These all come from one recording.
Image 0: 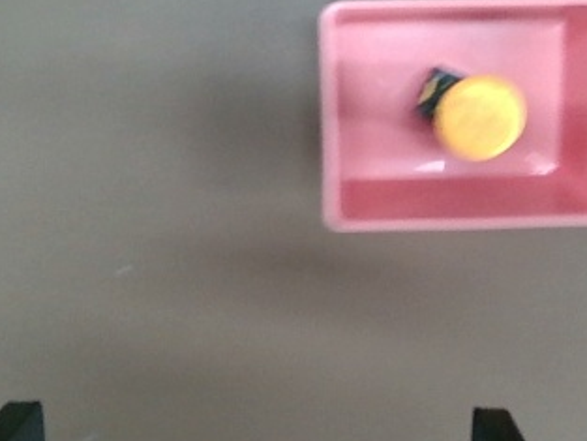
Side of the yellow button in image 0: right.
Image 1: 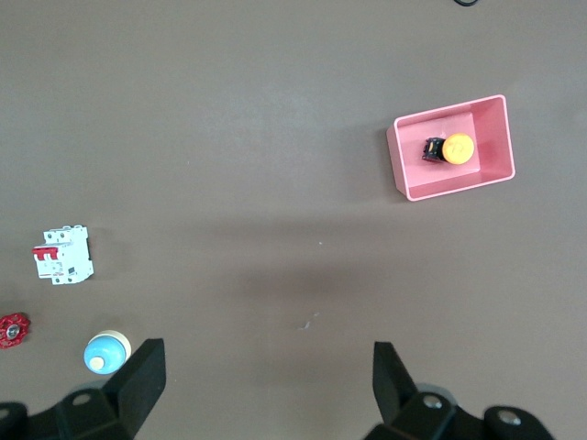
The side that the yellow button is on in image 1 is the right.
